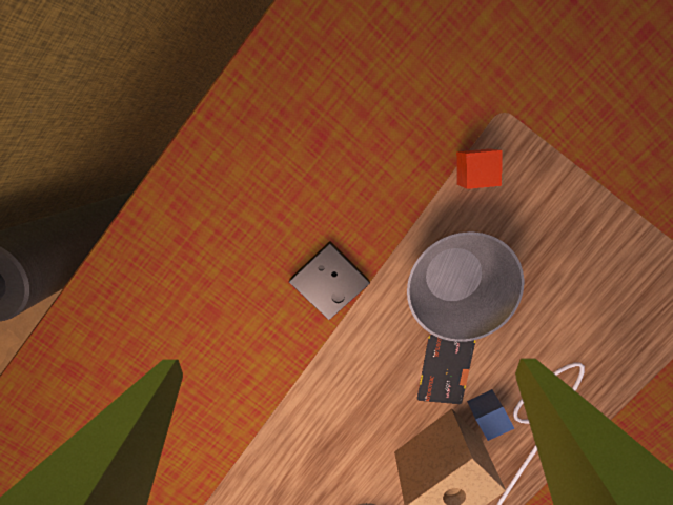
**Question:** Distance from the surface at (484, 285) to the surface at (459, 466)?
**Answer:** Around 0.186 m.

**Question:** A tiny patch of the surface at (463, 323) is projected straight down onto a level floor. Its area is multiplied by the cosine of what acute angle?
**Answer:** Around 59 degrees.

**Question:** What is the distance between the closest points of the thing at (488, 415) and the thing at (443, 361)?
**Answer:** Around 0.005 m.

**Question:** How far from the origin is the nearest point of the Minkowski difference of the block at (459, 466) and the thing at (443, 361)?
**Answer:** Around 0.007 m.

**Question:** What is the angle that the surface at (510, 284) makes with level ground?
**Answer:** Around 59 degrees.

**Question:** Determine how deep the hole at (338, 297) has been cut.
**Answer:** Around 0.004 m.

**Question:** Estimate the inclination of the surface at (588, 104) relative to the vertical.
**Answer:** Around 90 degrees.

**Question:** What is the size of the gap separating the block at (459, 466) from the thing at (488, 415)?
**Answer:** Around 0.012 m.

